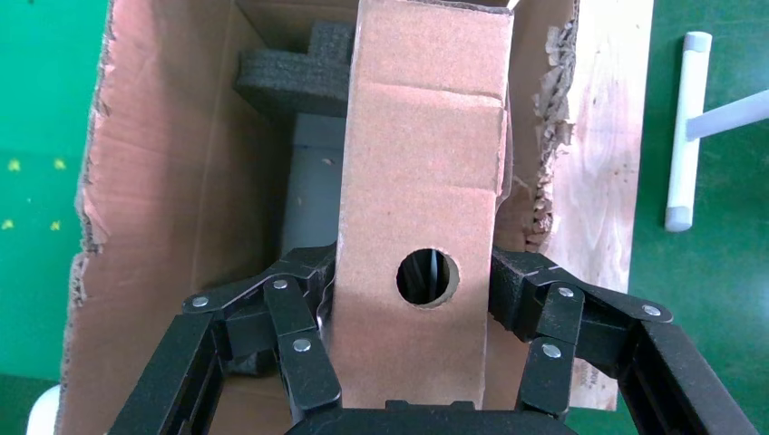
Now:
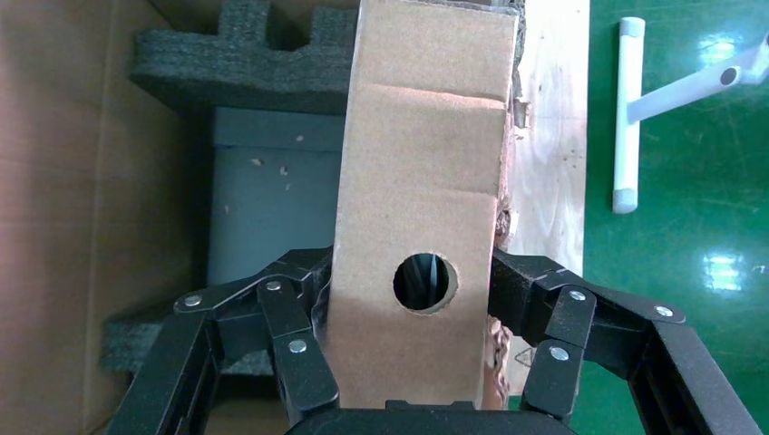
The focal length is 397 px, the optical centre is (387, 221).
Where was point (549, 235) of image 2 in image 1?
[595, 247]
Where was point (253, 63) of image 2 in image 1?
[335, 78]
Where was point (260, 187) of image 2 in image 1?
[330, 184]
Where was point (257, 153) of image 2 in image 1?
[328, 154]
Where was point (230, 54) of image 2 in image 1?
[317, 70]
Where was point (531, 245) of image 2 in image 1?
[576, 256]
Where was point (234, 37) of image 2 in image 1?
[321, 55]
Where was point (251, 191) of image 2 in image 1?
[322, 187]
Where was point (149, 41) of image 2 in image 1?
[252, 58]
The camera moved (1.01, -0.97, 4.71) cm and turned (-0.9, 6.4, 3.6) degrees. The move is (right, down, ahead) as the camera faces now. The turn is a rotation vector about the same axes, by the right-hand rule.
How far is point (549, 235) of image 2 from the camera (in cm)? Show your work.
Same point in image 1: (595, 247)
Lens distortion: small
Without the rotation = (595, 247) rotated by (0.9, -6.4, -3.6) degrees = (542, 229)
Disparity in x = 542 - 549 = -7 px, too small to triangulate
Depth by eye ≈ 44.4 cm
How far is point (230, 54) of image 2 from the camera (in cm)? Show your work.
Same point in image 1: (317, 70)
Lens distortion: small
Without the rotation = (317, 70) rotated by (0.9, -6.4, -3.6) degrees = (260, 65)
Disparity in x = 260 - 230 = 30 px
Pixels from centre = 260 - 387 = -127 px
Depth = (focal length × move right - pixels from centre × move ahead) / disparity = (397 × 1.01 - (-127) × 4.71) / 30 = (400.97 - (-598.17)) / 30 = 999.14 / 30 = 33.3 cm
